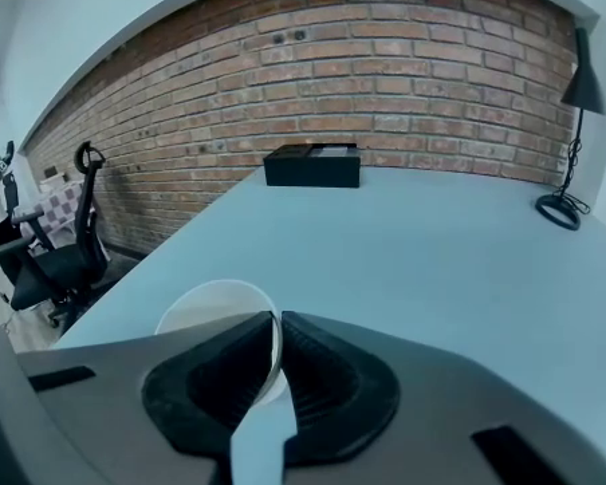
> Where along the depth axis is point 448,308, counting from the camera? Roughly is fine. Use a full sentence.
From the lens, point 448,308 is about 9 inches away.
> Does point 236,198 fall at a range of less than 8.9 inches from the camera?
No
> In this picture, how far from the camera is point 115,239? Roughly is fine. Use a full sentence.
From where the picture was taken, point 115,239 is about 54 inches away.
